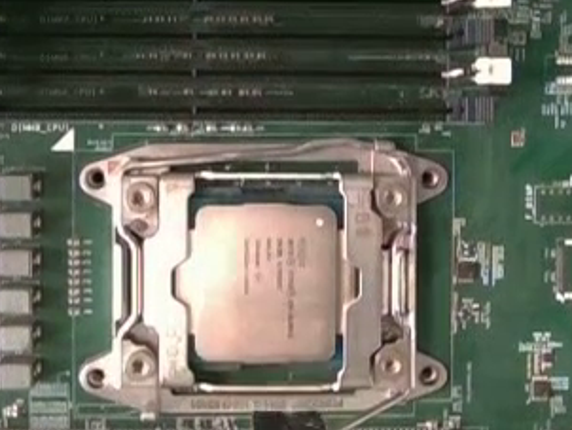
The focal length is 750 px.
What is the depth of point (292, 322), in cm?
20.4
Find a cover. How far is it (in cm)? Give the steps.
Pixel: (141, 286)
Edge pixels: (115, 277), (416, 279)
Size in pixels = √((416 - 115)² + (279 - 277)²) = 301 px
Physical size ≈ 8.3 cm
Depth = focal length × physical size / size in pixels = 750 × 8.3 / 301 = 20.7 cm
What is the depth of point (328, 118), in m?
0.21
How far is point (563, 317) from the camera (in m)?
0.21
